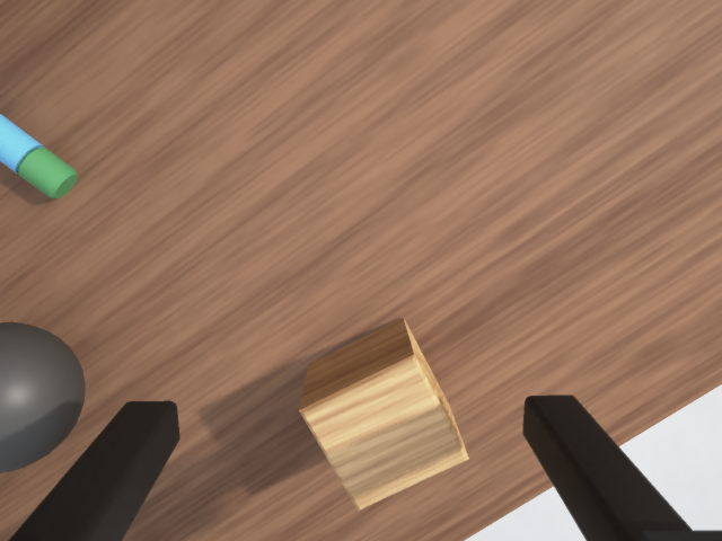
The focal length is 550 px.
Euclidean distance the ball at pixel (x=36, y=393) to the block at pixel (x=380, y=415) (centimeters):
9
closer: the block at pixel (x=380, y=415) or the point at (x=514, y=220):
block at pixel (x=380, y=415)
Euclidean the point at (x=663, y=89)–the point at (x=657, y=157) (centimeters):
2
Euclidean distance the point at (x=514, y=220) to the point at (x=1, y=301) (centimeters):
16
